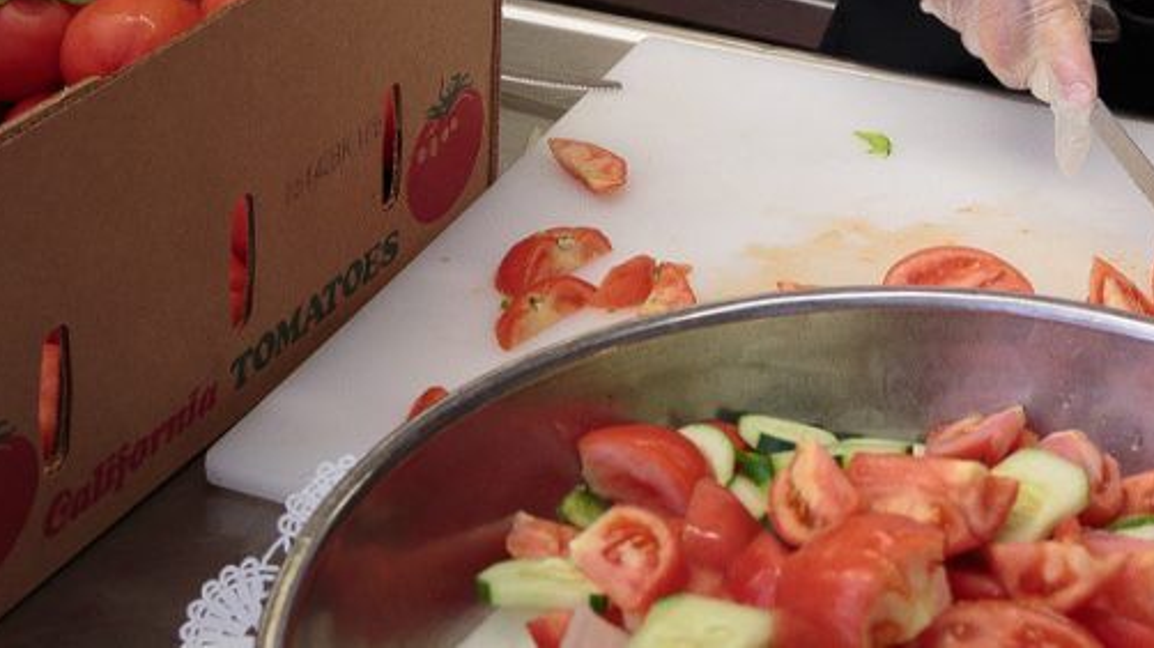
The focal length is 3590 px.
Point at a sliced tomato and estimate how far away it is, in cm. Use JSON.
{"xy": [957, 270], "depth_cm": 179.5}
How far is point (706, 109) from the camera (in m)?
1.945
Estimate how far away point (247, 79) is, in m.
1.563
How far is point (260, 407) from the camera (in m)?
1.645
